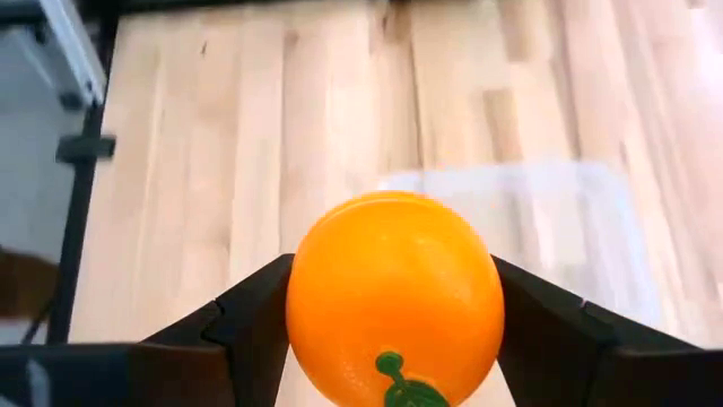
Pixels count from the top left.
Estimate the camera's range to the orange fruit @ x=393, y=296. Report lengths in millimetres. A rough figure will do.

about 74 mm

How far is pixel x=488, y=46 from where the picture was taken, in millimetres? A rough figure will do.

about 376 mm

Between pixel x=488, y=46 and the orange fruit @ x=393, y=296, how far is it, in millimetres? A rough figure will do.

about 376 mm

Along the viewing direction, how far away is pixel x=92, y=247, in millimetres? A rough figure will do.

about 353 mm

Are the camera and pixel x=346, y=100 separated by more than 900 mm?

nope

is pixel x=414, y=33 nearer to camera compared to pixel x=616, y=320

nope

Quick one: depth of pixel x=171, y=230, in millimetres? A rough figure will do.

about 351 mm

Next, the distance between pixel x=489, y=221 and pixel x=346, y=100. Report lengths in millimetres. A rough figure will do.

about 184 mm

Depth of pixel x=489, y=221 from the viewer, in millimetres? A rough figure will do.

about 330 mm

